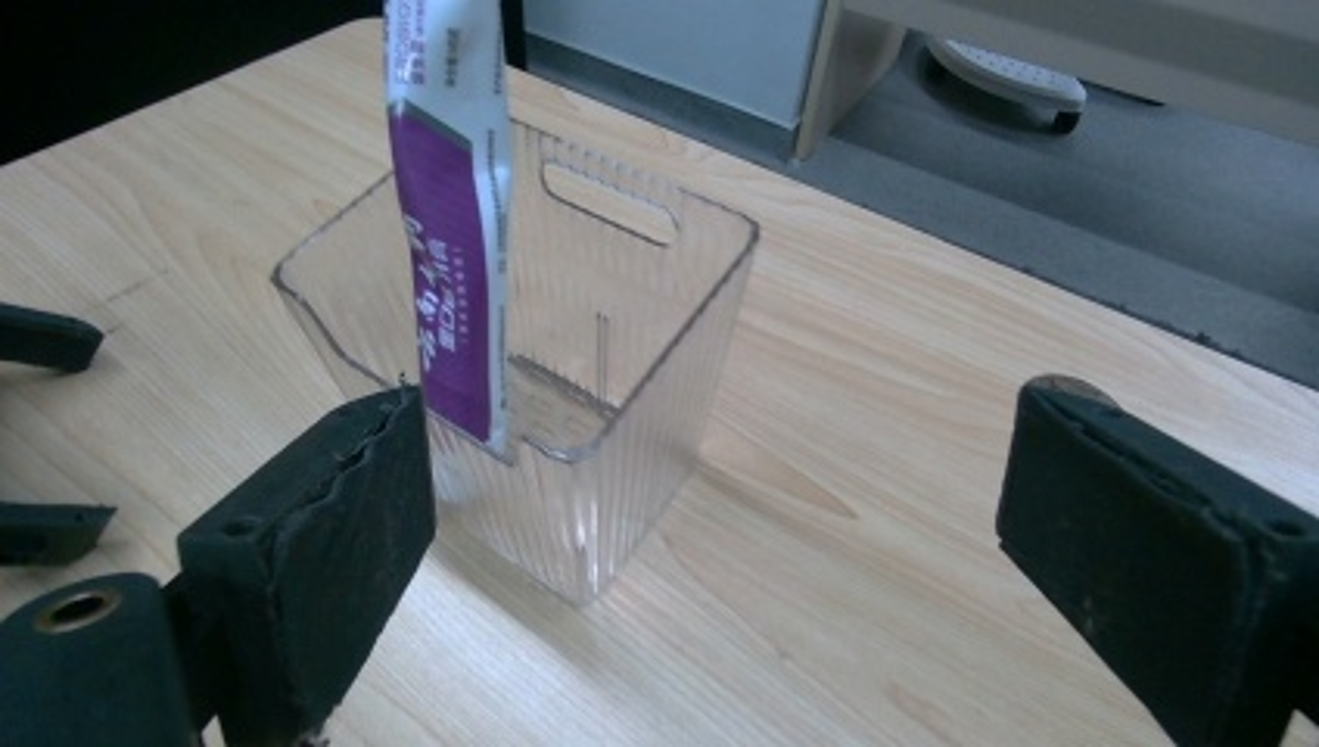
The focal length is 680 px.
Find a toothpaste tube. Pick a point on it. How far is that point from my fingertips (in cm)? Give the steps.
Where the fingertips would meet: at (711, 412), depth ≈ 11.2 cm
Toothpaste tube: at (443, 32), depth ≈ 18.7 cm
Ahead = object depth - fingertip depth = 18.7 - 11.2 = 7.5 cm
Right of the fingertips ≈ -6.9 cm
Down from the fingertips ≈ -10.1 cm
Distance = sqrt(ahead^2 + right^2 + down^2) = sqrt(7.5^2 + (-6.9)^2 + (-10.1)^2) = 14.3 cm
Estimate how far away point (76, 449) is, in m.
0.27
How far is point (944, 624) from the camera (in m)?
0.24
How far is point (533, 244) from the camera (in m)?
0.25
